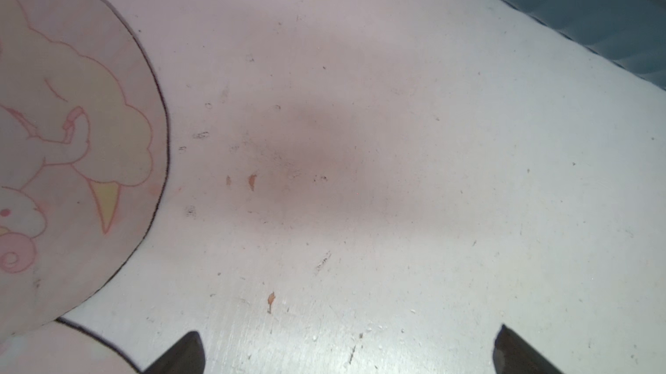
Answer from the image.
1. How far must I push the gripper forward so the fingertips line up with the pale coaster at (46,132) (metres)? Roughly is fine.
0.08 m
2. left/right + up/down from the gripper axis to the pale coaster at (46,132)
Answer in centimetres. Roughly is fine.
15 cm to the left / 4 cm up
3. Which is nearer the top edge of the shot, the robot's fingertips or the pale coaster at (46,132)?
the pale coaster at (46,132)
